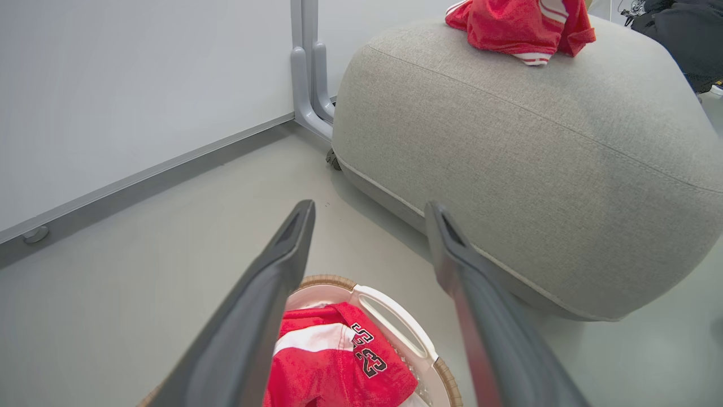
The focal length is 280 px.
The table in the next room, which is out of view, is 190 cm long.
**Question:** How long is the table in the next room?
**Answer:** The table in the next room is 190 cm long.

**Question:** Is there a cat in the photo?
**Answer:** No, there is no cat in the photo.

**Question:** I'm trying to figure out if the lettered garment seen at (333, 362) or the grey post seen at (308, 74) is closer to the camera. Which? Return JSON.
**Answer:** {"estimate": "lettered garment"}

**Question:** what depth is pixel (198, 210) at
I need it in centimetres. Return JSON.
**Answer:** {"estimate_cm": 60.2}

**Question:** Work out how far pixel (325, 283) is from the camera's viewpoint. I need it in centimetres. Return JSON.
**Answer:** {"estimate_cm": 35.7}

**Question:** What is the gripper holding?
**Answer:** Nothing, its jaws are empty.

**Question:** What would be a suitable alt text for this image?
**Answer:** A gripper's view of a room with red clothing in a basket and more red fabric on a rounded grey seat.

